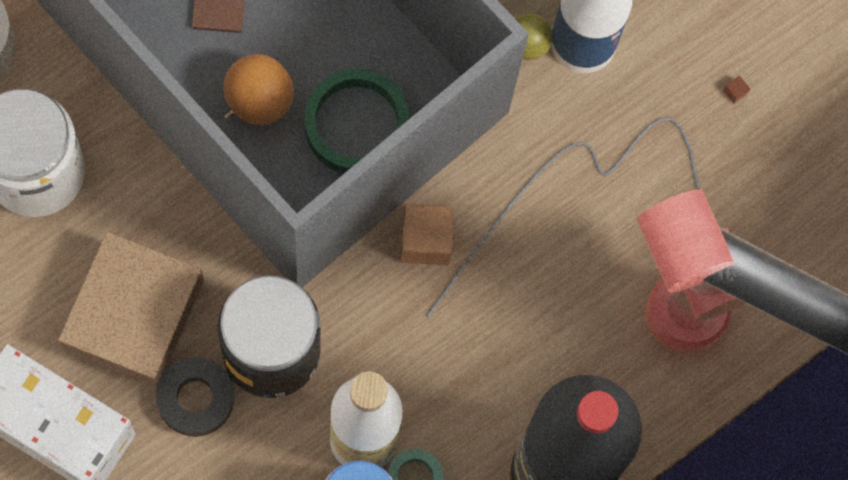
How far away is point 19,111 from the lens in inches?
81.87

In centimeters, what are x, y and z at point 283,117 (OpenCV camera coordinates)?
(-13.0, -11.3, 221.2)

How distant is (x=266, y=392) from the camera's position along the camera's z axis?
83.34 inches

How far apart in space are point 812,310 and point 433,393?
0.412 meters

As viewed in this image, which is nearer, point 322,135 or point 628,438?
point 628,438

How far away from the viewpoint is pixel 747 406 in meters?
2.165

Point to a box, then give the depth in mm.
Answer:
[131,309], 2115 mm

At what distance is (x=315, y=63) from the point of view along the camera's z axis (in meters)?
2.226

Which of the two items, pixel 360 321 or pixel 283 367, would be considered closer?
pixel 283 367

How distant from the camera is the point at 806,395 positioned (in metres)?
2.842

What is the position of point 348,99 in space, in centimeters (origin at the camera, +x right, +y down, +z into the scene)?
(-7.0, -13.0, 221.9)

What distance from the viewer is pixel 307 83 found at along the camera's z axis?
2.221 meters

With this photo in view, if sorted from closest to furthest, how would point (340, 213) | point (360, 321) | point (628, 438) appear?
point (628, 438)
point (340, 213)
point (360, 321)

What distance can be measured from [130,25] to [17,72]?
0.113 m

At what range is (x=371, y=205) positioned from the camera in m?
2.105

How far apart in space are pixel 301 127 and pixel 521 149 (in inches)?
8.06

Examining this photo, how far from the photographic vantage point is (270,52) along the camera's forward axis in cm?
222.7

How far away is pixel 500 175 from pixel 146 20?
36.1 cm

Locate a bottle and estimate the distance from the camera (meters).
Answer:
[579, 433], 1.865 meters
